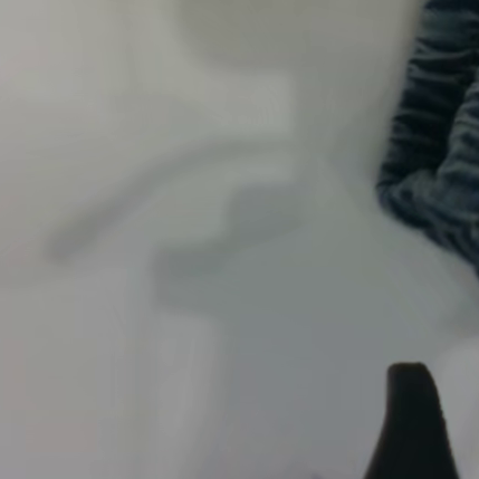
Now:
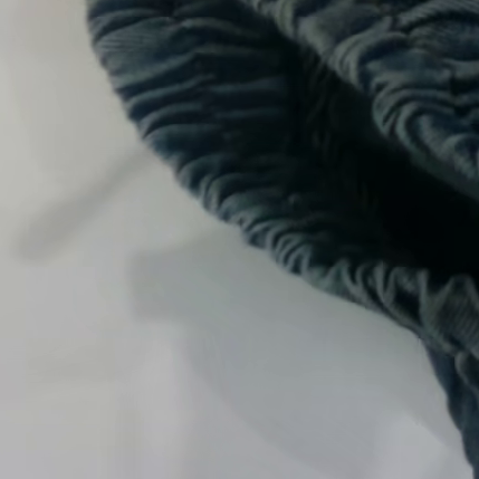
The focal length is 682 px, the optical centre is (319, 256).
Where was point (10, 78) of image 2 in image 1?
out of view
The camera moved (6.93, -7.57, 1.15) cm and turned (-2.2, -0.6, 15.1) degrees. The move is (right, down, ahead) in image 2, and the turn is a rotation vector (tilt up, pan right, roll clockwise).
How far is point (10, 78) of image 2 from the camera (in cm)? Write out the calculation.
In image 1: out of view, so can't triangulate
Estimated depth ~ 27.2 cm
